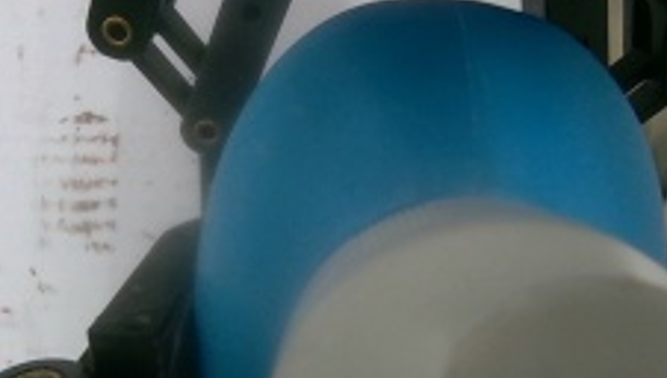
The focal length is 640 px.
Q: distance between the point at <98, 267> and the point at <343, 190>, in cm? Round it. 30cm
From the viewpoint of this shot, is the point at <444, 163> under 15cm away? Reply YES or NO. YES
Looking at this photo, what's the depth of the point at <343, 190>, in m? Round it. 0.07m
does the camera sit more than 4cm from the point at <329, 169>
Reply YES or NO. YES
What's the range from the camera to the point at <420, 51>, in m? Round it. 0.08m
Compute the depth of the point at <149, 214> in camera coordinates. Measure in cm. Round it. 34cm
